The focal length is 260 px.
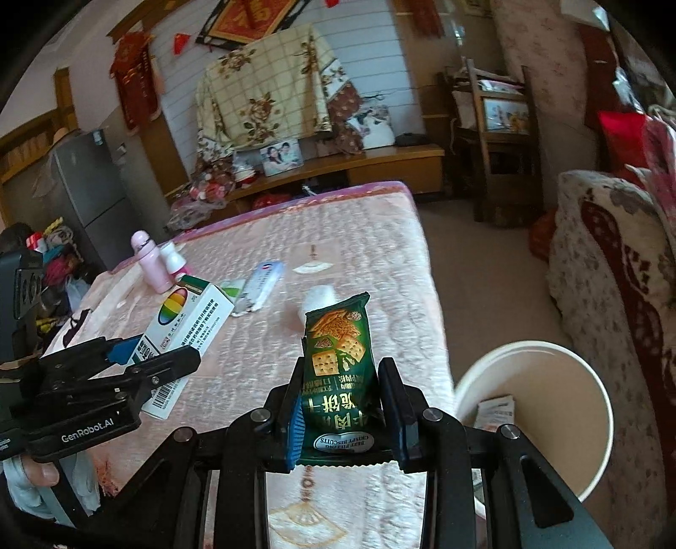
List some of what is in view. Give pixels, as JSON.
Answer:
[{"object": "bin", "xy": [592, 444]}]

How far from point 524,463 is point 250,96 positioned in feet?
5.936

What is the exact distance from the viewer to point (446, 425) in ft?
0.229

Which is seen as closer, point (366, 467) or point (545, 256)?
point (366, 467)

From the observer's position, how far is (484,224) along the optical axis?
4.035 ft

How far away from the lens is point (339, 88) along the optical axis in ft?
3.593

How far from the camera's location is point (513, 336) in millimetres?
717

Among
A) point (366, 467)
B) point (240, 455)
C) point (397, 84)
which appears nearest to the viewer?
point (240, 455)

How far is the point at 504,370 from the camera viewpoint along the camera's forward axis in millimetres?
342

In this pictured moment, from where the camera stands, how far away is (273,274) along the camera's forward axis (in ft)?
1.402

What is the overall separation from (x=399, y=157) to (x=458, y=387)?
1.291m

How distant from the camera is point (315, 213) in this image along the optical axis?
2.092ft

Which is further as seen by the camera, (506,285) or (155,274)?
(506,285)

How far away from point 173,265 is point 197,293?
44.0 cm

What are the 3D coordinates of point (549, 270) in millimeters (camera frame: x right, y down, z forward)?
(759, -106, 716)

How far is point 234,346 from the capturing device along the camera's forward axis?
0.340 meters

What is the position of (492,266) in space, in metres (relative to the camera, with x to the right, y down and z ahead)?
(0.655, -0.143, 0.985)

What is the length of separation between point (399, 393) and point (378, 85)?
1748 mm
